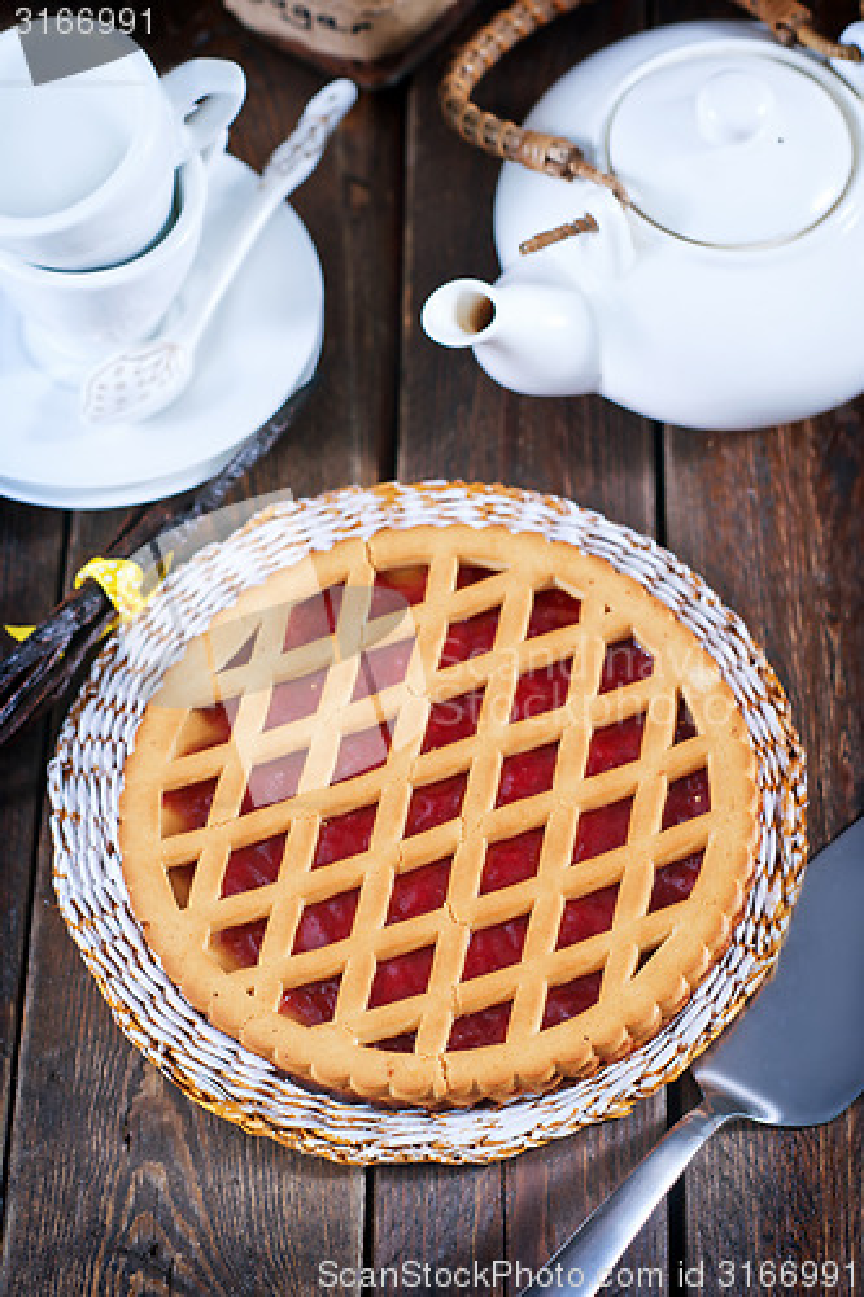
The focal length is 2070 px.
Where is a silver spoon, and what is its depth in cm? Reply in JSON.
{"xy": [177, 348], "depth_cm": 74.5}
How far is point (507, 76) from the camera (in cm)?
83.6
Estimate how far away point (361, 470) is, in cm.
79.5
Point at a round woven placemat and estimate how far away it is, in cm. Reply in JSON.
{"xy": [232, 1059], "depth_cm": 68.9}
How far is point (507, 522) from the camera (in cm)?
74.8
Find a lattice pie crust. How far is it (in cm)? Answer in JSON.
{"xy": [442, 815], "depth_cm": 70.8}
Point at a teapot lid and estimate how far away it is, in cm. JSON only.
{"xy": [730, 146], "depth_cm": 68.7}
